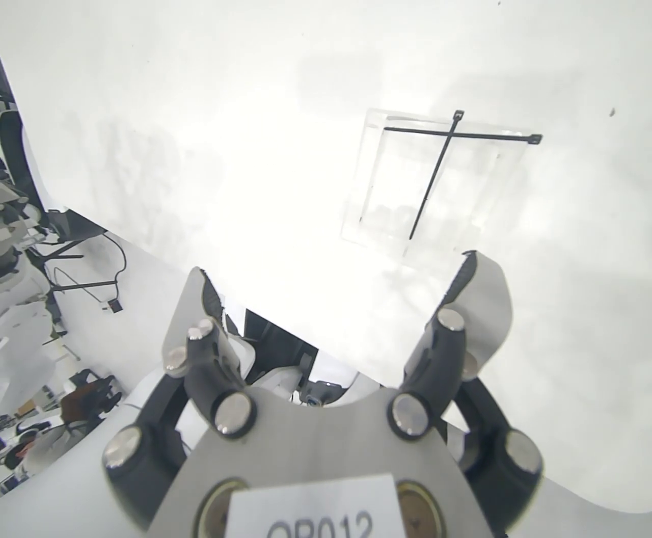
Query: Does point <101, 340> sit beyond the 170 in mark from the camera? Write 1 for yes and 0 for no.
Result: 0
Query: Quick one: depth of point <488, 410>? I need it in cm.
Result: Depth: 7.4 cm.
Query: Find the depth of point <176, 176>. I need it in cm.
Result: Roughly 30.6 cm.
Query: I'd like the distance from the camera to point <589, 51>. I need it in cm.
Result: That's 12.7 cm.
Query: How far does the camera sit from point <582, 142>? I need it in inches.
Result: Looks like 5.5 in.
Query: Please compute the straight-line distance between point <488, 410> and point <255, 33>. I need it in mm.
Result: Somewhere around 298 mm.
